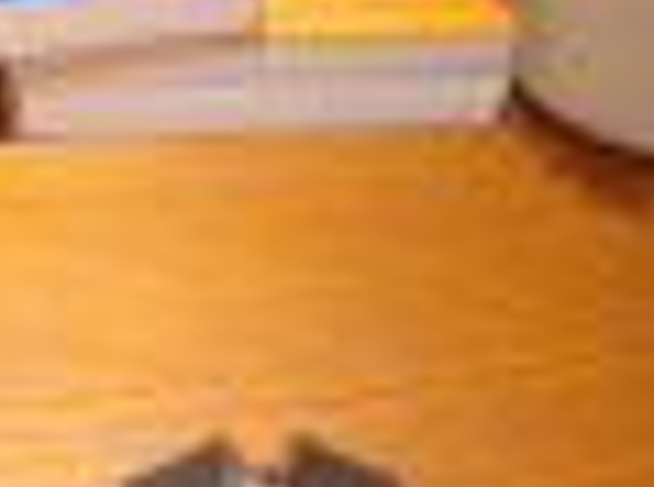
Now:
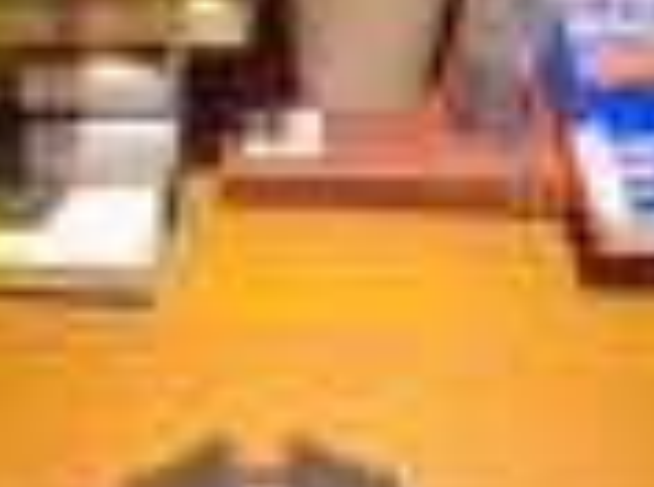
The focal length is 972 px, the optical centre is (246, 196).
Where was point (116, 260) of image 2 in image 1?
out of view
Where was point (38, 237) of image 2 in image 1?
out of view
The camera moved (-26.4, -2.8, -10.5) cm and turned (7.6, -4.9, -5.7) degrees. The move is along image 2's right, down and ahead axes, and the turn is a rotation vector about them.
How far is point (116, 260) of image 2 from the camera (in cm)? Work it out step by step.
In image 1: out of view, so can't triangulate
Estimated depth ≈ 39.2 cm
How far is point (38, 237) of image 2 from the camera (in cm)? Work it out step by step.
In image 1: out of view, so can't triangulate
Estimated depth ≈ 40.0 cm
